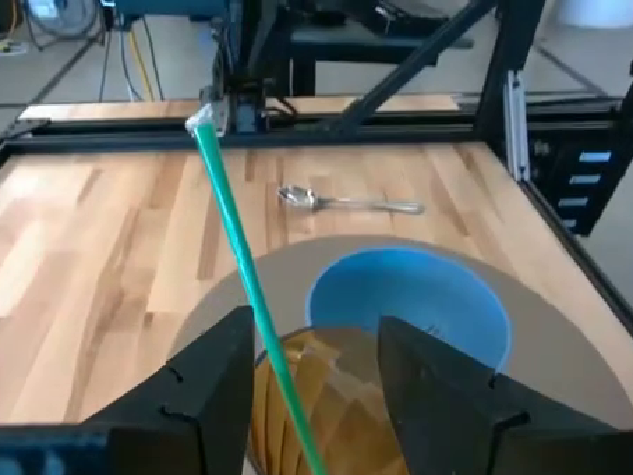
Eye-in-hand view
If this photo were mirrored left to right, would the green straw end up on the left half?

no

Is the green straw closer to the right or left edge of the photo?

left

